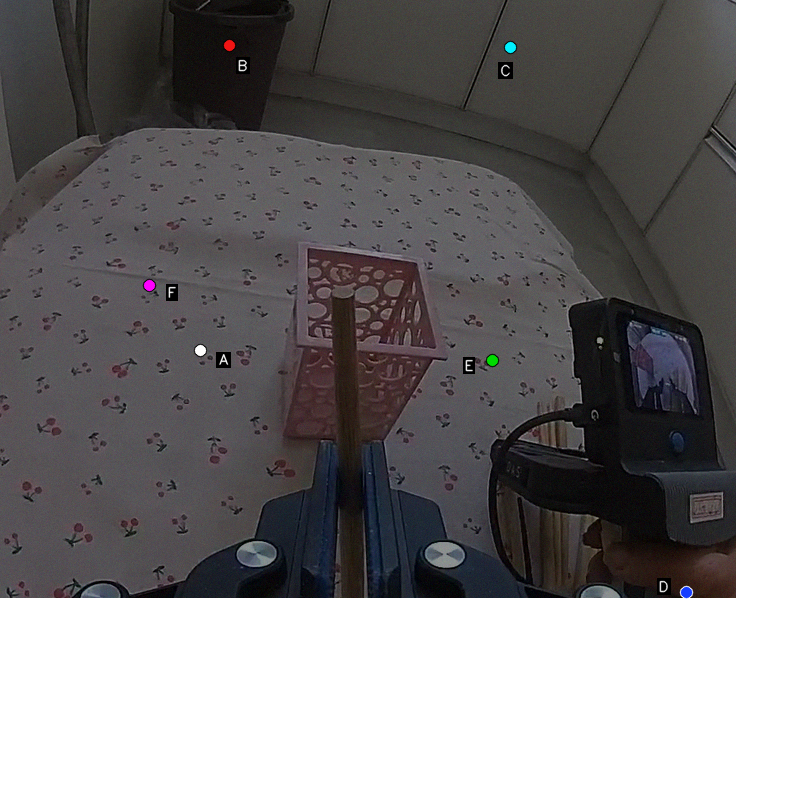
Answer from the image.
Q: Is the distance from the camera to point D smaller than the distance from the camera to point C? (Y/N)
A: Y.
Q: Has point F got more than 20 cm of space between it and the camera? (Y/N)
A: Y.
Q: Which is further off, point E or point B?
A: Point B.
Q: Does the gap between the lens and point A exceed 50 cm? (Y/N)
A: N.
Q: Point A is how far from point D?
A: Around 32.4 cm.
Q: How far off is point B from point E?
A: Around 78.4 cm.
